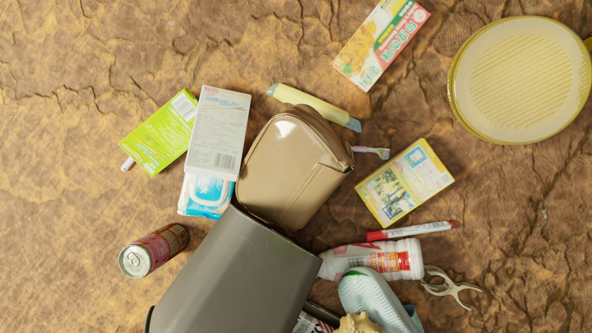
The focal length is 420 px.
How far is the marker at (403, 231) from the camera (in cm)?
70.1
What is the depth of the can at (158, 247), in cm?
71.9
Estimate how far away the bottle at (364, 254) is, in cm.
70.9
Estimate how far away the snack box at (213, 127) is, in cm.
69.4
